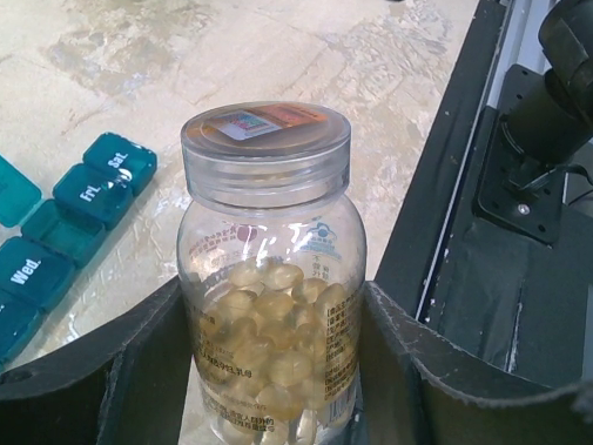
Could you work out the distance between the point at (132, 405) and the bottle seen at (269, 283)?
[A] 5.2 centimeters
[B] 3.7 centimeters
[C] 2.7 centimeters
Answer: B
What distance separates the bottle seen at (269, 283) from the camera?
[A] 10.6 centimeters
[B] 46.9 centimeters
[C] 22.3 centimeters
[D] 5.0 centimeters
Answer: A
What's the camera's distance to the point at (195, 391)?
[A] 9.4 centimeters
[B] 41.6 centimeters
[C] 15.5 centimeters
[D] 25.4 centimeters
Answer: D
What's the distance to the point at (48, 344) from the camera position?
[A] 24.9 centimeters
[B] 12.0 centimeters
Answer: A
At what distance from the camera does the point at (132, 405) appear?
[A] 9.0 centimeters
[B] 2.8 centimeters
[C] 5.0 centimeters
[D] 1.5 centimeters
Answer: A
